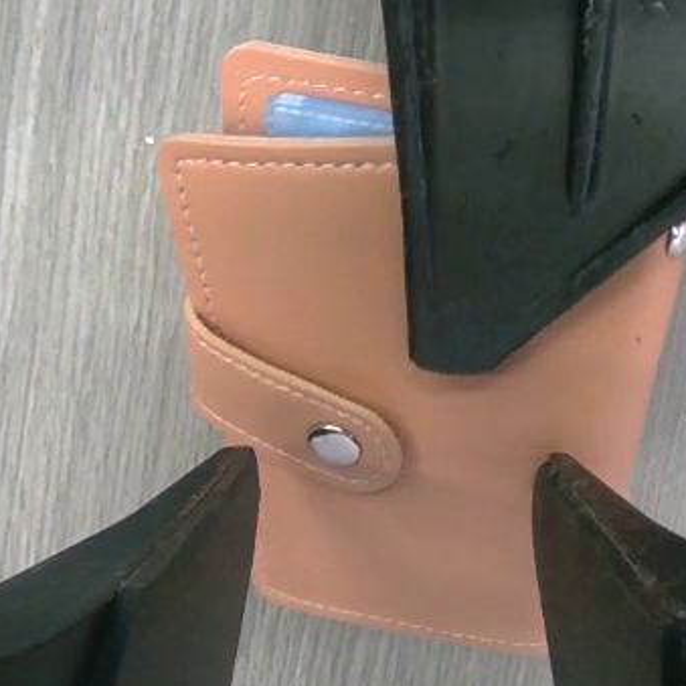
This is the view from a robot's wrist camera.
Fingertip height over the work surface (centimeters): 8.0
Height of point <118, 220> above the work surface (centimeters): 0.0
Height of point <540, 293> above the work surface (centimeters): 10.4
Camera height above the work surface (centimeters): 22.3
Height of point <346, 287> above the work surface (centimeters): 8.7
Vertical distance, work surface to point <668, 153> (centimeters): 11.9
